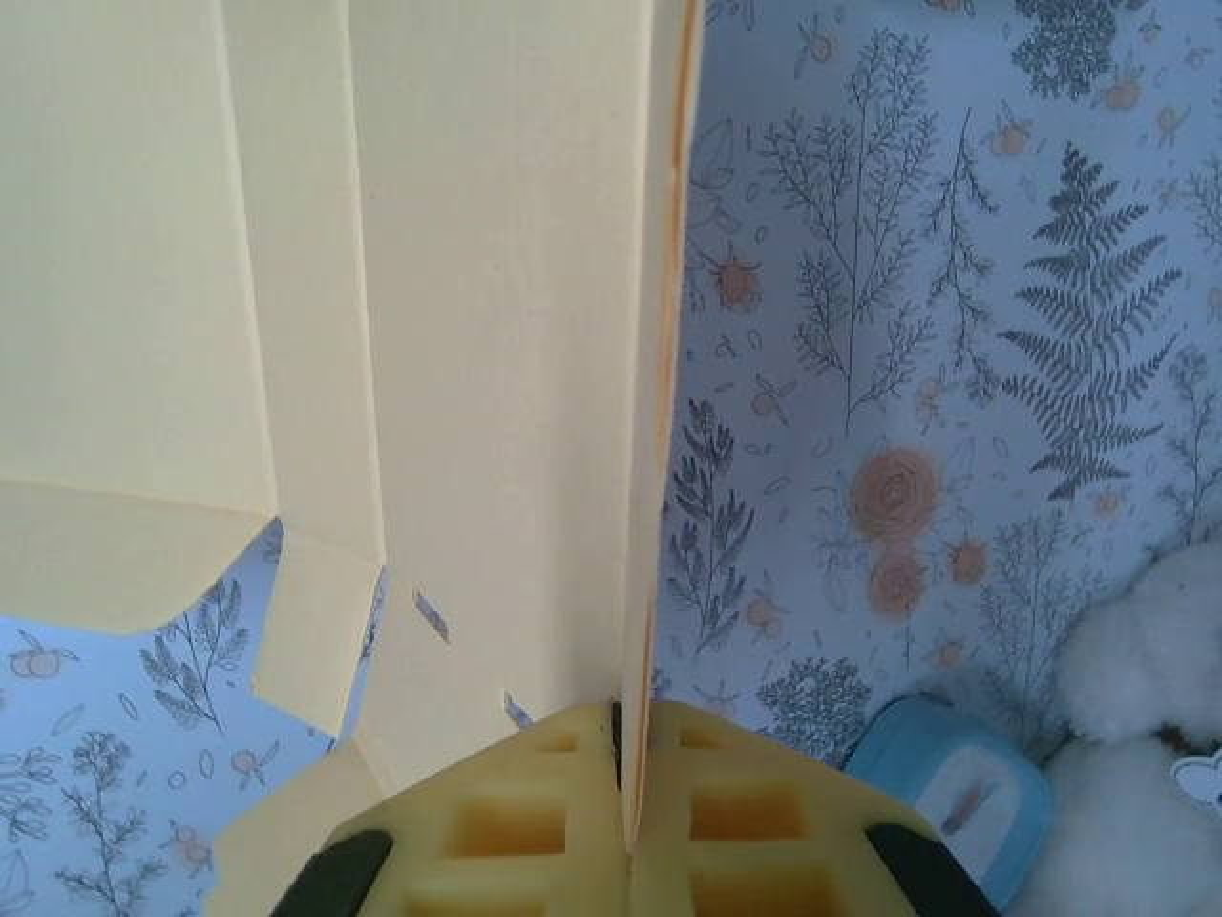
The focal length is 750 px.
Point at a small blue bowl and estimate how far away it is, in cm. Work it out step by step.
Position in the image: (927, 753)
Edge pixels: (880, 714), (1035, 854)
Apparent span = √((1035 - 880)² + (854 - 714)²) = 209 px
Physical span ≈ 9.6 cm
Distance from the camera = focal length × physical span / apparent span = 750 × 9.6 / 209 = 34.4 cm
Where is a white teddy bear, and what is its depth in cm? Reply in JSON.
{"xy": [1131, 849], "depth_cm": 32.0}
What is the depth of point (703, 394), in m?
0.290
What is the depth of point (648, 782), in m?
0.070
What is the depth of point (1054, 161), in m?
0.310
